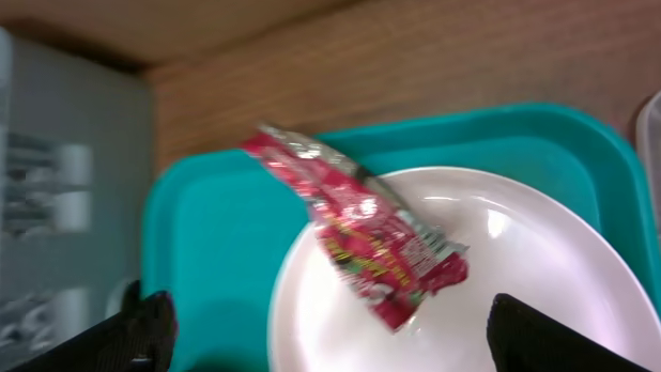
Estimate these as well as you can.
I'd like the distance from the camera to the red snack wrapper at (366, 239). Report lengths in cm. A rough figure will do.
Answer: Approximately 18 centimetres.
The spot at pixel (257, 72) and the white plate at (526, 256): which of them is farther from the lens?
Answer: That's the spot at pixel (257, 72).
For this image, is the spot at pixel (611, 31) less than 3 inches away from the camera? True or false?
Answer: false
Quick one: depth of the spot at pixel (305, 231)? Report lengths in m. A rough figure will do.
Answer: About 0.21 metres from the camera.
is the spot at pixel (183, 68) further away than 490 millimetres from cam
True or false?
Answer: false
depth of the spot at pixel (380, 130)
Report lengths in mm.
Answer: I'd say 207 millimetres.
